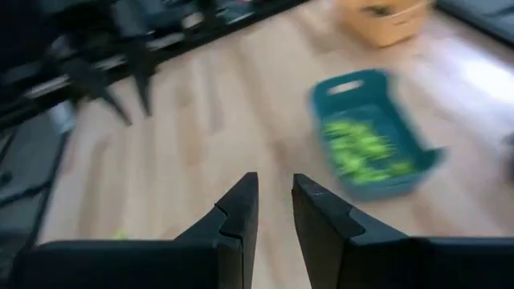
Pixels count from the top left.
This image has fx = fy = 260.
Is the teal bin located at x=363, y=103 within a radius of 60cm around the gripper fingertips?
yes
